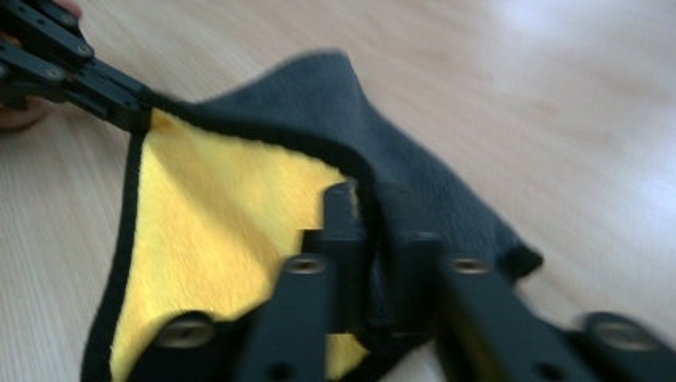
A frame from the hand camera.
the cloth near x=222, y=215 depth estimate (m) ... 0.183
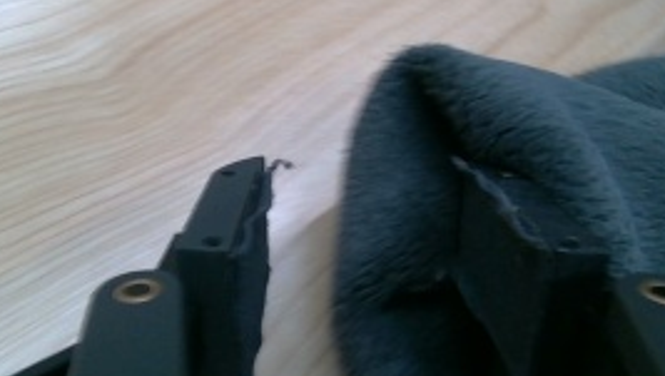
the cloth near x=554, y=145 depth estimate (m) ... 0.091
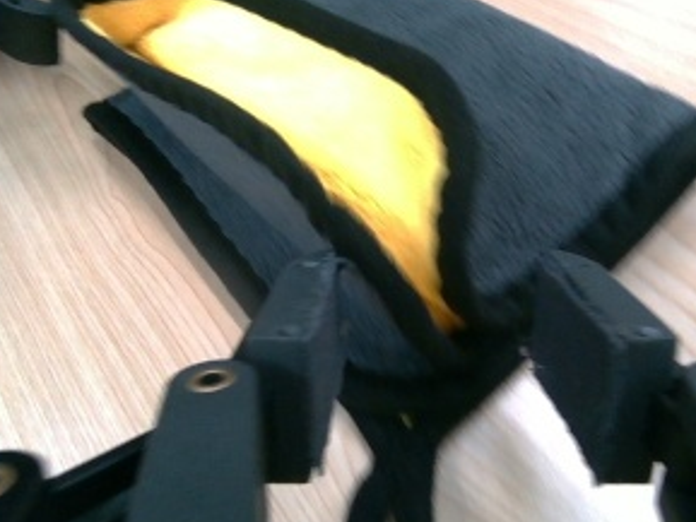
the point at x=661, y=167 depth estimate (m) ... 0.149
